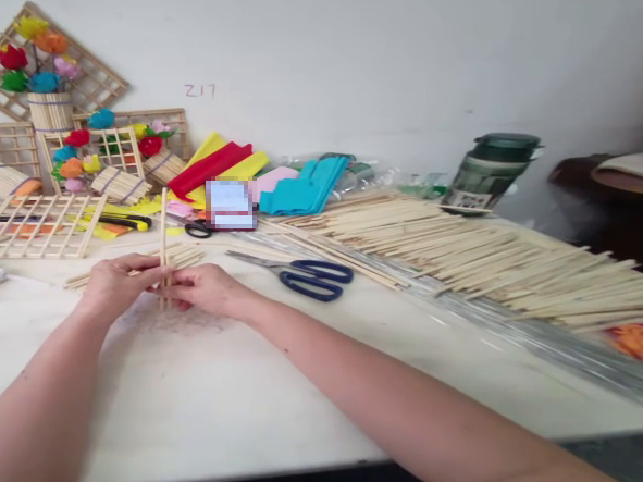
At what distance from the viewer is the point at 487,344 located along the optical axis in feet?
1.448

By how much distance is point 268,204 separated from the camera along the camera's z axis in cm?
65.3

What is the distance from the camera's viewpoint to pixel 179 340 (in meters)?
0.333

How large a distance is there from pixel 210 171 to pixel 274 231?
0.667 ft

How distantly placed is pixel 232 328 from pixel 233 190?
0.363 m

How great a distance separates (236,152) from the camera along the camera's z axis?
71.4cm

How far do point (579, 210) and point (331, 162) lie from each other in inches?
36.07

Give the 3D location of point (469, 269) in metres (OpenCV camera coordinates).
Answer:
(0.167, 0.048, 0.548)

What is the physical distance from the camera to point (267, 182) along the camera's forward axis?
2.294ft

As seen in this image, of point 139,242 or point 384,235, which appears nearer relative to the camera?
point 139,242

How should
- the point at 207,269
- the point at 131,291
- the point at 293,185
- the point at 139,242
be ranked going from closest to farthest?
the point at 131,291, the point at 207,269, the point at 139,242, the point at 293,185

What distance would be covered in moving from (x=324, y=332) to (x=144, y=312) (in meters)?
0.193

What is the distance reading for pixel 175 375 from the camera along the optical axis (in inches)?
11.77

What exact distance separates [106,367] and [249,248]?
0.298 m

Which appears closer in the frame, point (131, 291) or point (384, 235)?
point (131, 291)

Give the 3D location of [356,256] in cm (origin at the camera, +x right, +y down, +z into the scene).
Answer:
(4.3, 2.9, 55.1)

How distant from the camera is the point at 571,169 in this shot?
4.075ft

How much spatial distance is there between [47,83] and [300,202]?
1.742 ft

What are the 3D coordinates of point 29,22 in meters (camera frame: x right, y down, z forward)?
(-0.434, -0.474, 0.405)

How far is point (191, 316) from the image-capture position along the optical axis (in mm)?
370

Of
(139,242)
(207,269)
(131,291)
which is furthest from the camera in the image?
(139,242)

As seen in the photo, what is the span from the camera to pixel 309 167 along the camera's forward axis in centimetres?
79.0
